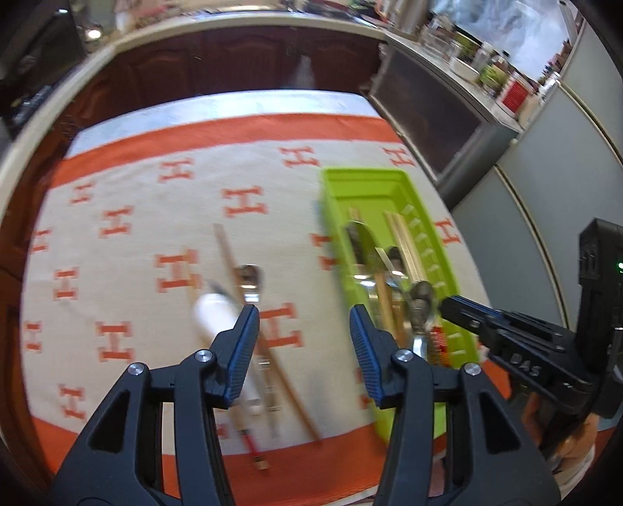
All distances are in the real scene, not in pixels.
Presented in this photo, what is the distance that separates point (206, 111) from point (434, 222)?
1.383 ft

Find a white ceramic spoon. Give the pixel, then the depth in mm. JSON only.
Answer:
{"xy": [218, 311], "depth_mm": 200}

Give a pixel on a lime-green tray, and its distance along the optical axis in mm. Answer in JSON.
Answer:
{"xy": [330, 202], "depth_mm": 235}

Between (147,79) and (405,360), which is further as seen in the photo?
(147,79)

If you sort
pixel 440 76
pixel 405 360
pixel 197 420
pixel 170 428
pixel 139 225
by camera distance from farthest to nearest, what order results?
pixel 440 76, pixel 139 225, pixel 170 428, pixel 405 360, pixel 197 420

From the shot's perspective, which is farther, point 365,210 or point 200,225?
point 365,210

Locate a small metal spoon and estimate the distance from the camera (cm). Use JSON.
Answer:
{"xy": [248, 277], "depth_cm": 22.3}

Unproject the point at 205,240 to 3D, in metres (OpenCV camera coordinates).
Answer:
(-0.108, -0.004, 0.245)

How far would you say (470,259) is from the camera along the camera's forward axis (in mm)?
290

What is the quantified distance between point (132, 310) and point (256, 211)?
179 mm

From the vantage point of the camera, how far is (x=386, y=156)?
14.13 inches

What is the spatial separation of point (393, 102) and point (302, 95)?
0.587m

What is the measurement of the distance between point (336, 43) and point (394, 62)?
24.6cm

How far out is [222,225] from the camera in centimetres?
25.6

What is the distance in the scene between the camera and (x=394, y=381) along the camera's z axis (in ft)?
0.222

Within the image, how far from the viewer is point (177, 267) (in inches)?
8.87

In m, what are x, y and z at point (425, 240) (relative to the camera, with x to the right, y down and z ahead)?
(0.141, -0.005, 0.256)

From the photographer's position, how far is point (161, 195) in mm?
262

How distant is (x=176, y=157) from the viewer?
29.3 cm

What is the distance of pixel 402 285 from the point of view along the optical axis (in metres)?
0.242
